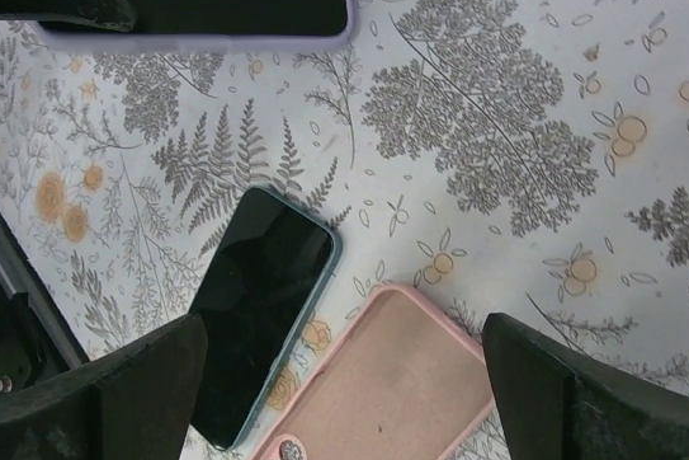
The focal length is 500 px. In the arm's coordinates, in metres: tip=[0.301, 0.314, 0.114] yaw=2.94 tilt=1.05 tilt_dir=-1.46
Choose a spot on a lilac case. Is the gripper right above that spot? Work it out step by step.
Lilac case: pixel (80, 42)
Going straight down, the gripper lands at: (436, 322)
Error right in the picture ≈ -0.128 m
Error up in the picture ≈ 0.124 m
Picture right, in the arm's axes = (cos(yaw), sin(yaw)) = (cos(2.94), sin(2.94)) = (-0.980, 0.200)
Picture up, in the arm's axes = (-sin(yaw), cos(yaw)) = (-0.200, -0.980)
Move = error right · picture right + error up · picture up = -0.128 · (-0.980, 0.200) + 0.124 · (-0.200, -0.980) = (0.101, -0.147) m
Target = tip + move = (0.301, 0.314) + (0.101, -0.147) = (0.402, 0.167) m
Length of the move = √(0.101² + (-0.147)²) = 0.178 m
Lined up (within 0.02 m)? 0.178 ≥ 0.02, so no
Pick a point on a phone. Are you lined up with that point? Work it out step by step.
Phone: pixel (278, 254)
Going straight down, the gripper lands at: (436, 322)
Error right in the picture ≈ -0.089 m
Error up in the picture ≈ 0.036 m
Picture right, in the arm's axes = (cos(yaw), sin(yaw)) = (cos(2.94), sin(2.94)) = (-0.980, 0.200)
Picture up, in the arm's axes = (-sin(yaw), cos(yaw)) = (-0.200, -0.980)
Move = error right · picture right + error up · picture up = -0.089 · (-0.980, 0.200) + 0.036 · (-0.200, -0.980) = (0.080, -0.053) m
Target = tip + move = (0.301, 0.314) + (0.080, -0.053) = (0.381, 0.261) m
Length of the move = √(0.080² + (-0.053)²) = 0.096 m
Lined up (within 0.02 m)? 0.096 ≥ 0.02, so no
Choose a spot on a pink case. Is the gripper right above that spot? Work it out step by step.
Pink case: pixel (396, 394)
Going straight down, the gripper lands at: (436, 322)
Error right in the picture ≈ -0.024 m
Error up in the picture ≈ -0.036 m
Picture right, in the arm's axes = (cos(yaw), sin(yaw)) = (cos(2.94), sin(2.94)) = (-0.980, 0.200)
Picture up, in the arm's axes = (-sin(yaw), cos(yaw)) = (-0.200, -0.980)
Move = error right · picture right + error up · picture up = -0.024 · (-0.980, 0.200) + (-0.036) · (-0.200, -0.980) = (0.031, 0.030) m
Target = tip + move = (0.301, 0.314) + (0.031, 0.030) = (0.332, 0.344) m
Length of the move = √(0.031² + 0.030²) = 0.043 m
Lined up (within 0.02 m)? 0.043 ≥ 0.02, so no
